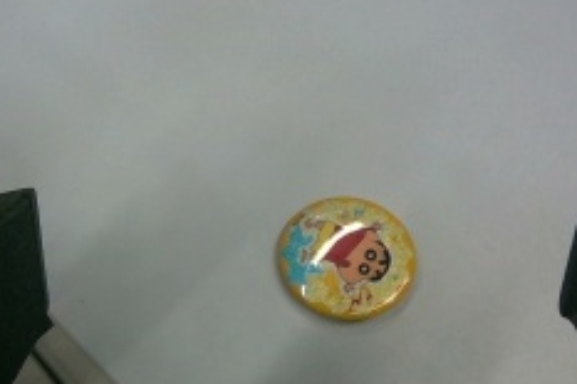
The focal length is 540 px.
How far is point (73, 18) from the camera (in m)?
0.24
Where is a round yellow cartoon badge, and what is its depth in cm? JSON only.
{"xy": [345, 244], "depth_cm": 17.5}
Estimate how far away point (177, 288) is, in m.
0.17
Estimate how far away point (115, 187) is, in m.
0.19
